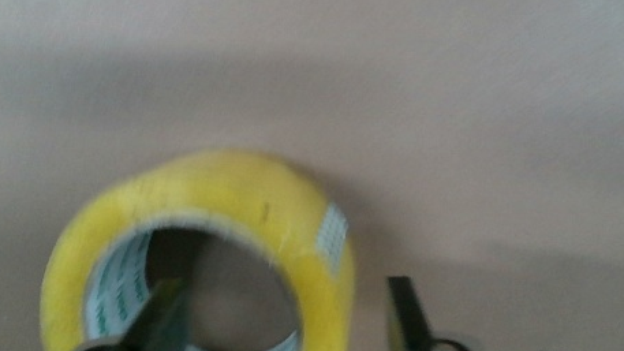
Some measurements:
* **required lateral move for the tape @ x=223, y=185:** Left.
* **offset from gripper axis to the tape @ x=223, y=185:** Left: 2 cm / up: 3 cm.
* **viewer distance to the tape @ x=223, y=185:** 17 cm.
